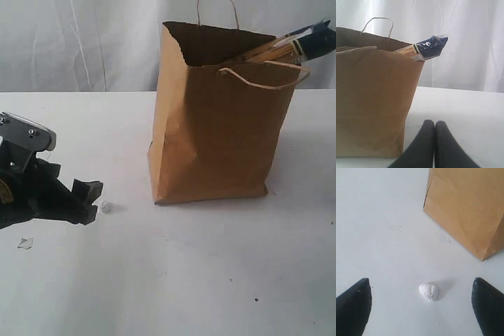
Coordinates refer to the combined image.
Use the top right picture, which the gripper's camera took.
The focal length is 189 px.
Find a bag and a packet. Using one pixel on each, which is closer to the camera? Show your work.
Bag: pixel (363, 96), depth ≈ 35.5 cm
Packet: pixel (426, 46), depth ≈ 41.4 cm
Depths: 35.5 < 41.4
Answer: bag
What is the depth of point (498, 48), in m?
0.773
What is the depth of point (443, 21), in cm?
74.2
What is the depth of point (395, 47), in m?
0.483
